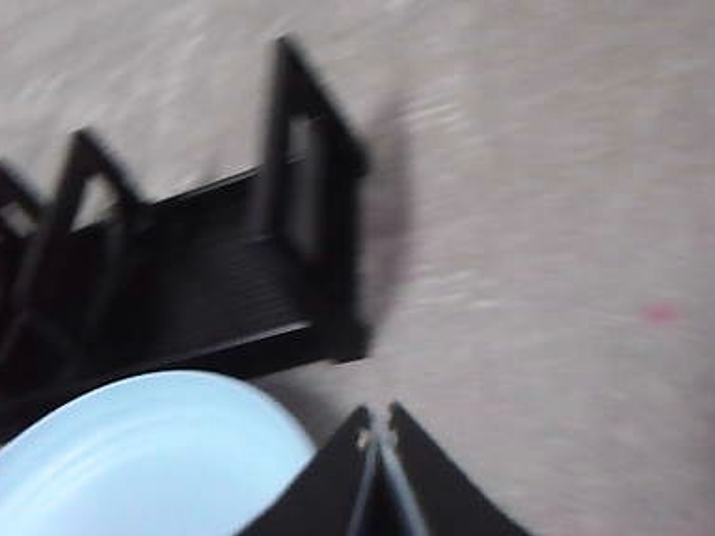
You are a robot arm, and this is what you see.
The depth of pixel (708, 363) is 10.6 inches.
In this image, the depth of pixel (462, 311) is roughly 12.8 inches.
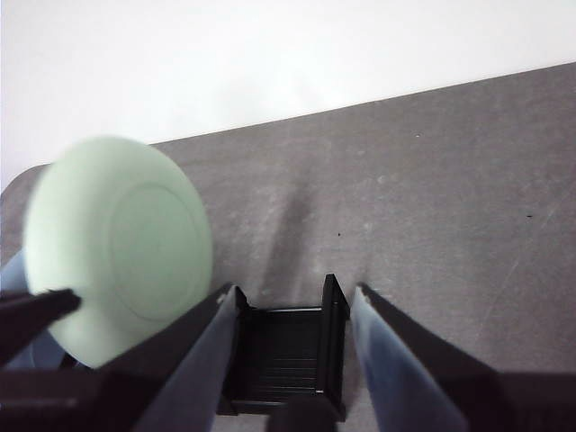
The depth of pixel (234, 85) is 28.9 inches.
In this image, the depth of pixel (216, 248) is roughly 23.5 inches.
